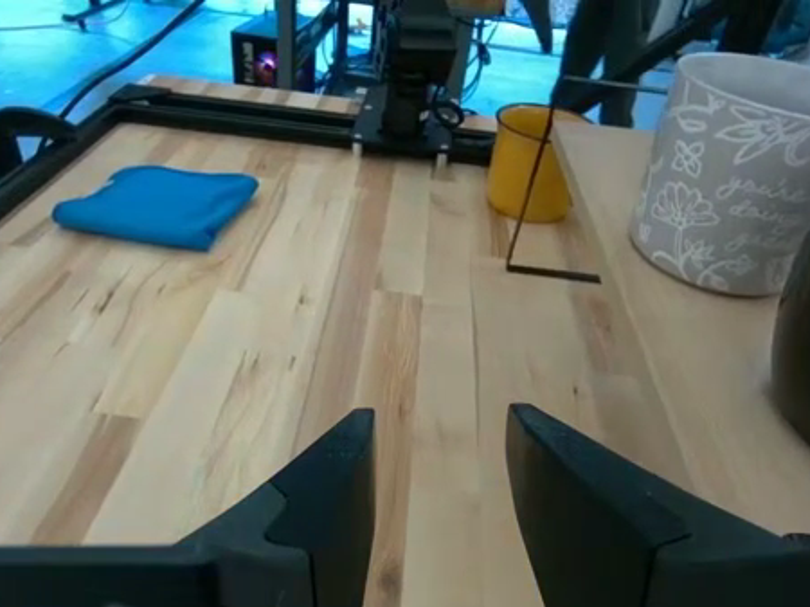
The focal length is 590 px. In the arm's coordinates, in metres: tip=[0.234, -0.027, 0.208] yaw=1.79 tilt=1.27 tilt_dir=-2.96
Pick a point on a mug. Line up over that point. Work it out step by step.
Mug: pixel (769, 123)
Spot straight below the gripper: below the image
Error right in the image ≈ 0.150 m
Error up in the image ≈ 0.173 m
Image right, in the arm's axes = (cos(yaw), sin(yaw)) = (cos(1.79), sin(1.79)) = (-0.217, 0.976)
Image up, in the arm's axes = (-sin(yaw), cos(yaw)) = (-0.976, -0.217)
Move = error right × image right + error up × image up = 0.150 × (-0.217, 0.976) + 0.173 × (-0.976, -0.217) = (-0.201, 0.109) m
Target = tip + move = (0.234, -0.027) + (-0.201, 0.109) = (0.033, 0.082) m
Length of the move = √((-0.201)² + 0.109²) = 0.229 m
Lined up before the move (within 0.02 m)? 0.229 ≥ 0.02, so no
